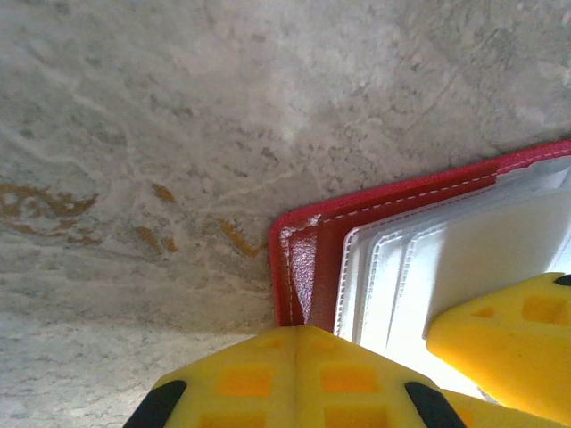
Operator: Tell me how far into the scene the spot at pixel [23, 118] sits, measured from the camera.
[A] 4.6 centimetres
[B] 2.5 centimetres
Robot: [A]
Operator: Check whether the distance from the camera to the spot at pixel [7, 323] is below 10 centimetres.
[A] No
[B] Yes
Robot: [B]
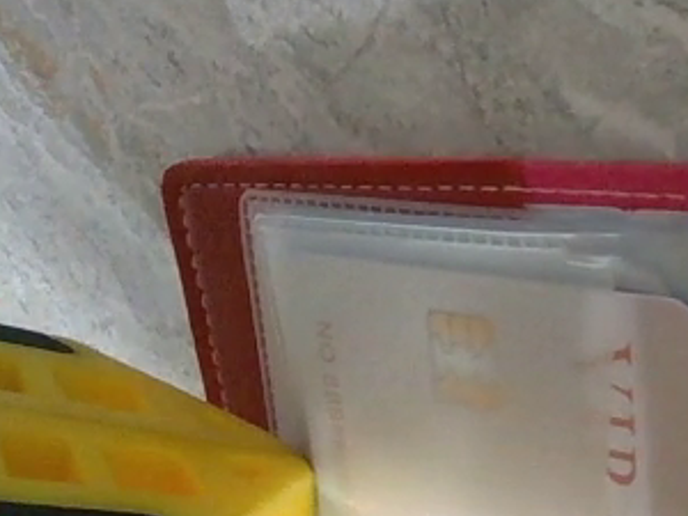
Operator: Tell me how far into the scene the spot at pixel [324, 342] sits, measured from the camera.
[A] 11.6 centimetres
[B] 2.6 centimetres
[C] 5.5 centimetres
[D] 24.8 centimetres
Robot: [A]
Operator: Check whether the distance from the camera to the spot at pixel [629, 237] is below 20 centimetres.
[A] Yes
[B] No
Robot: [A]
